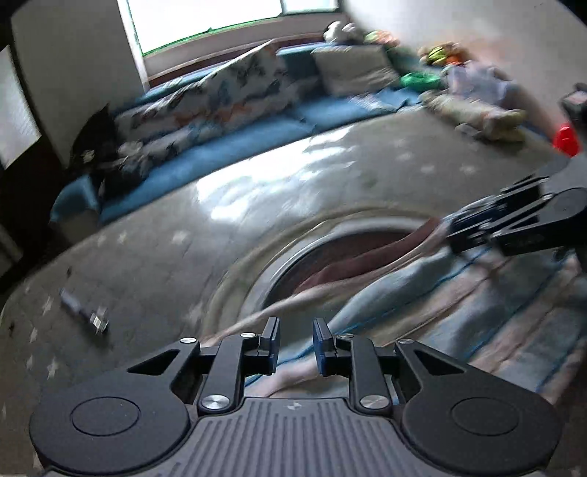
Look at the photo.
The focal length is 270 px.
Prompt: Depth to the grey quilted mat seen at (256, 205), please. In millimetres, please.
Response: 318mm, roughly.

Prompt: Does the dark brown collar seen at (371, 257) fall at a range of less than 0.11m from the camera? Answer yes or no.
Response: no

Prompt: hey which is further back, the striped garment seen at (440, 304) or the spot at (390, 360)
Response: The striped garment seen at (440, 304), it's more distant.

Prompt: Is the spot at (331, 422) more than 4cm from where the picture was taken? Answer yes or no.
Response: yes

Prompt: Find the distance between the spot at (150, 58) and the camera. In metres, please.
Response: Around 1.546m.

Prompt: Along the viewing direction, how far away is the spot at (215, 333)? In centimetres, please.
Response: It's roughly 20.8cm from the lens.

